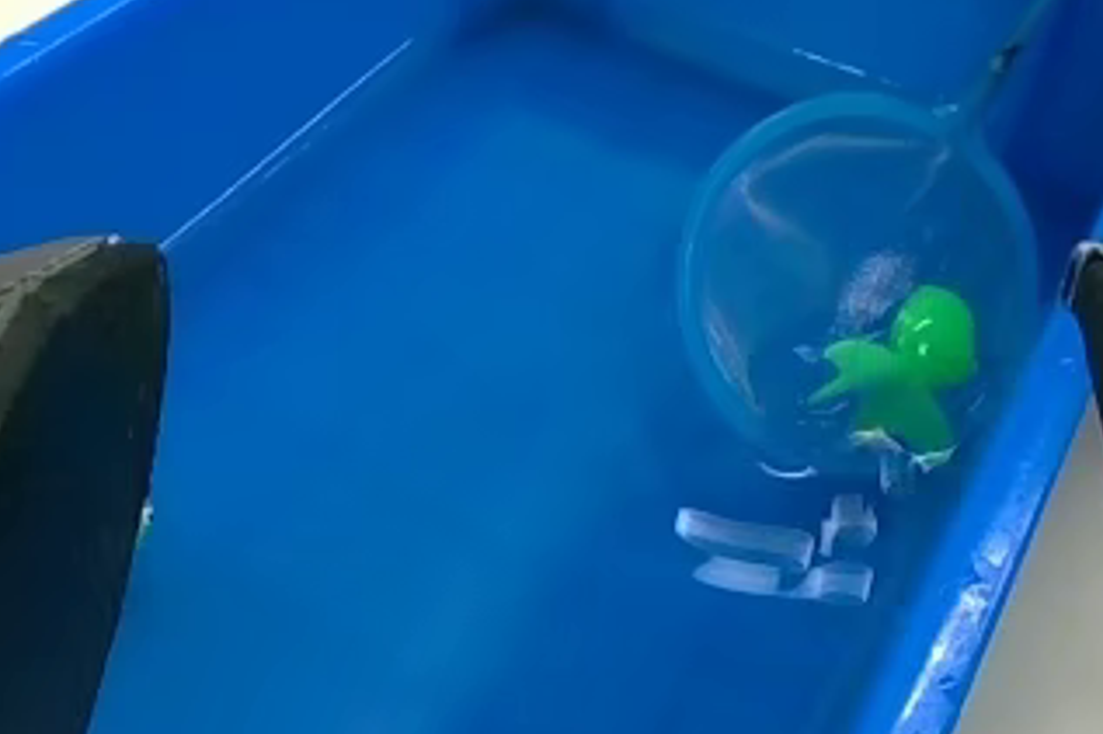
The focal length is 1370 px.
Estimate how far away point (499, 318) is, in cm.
28.0
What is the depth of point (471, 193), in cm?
31.5
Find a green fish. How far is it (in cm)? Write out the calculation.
Position in the image: (927, 353)
Endpoints: (835, 343), (969, 381)
Apparent size = √((969 − 835)² + (381 − 343)²) = 139 px
Real size ≈ 2.5 cm
Depth = focal length × real size / apparent size = 1370 × 2.5 / 139 = 24.6 cm
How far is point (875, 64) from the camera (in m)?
0.32
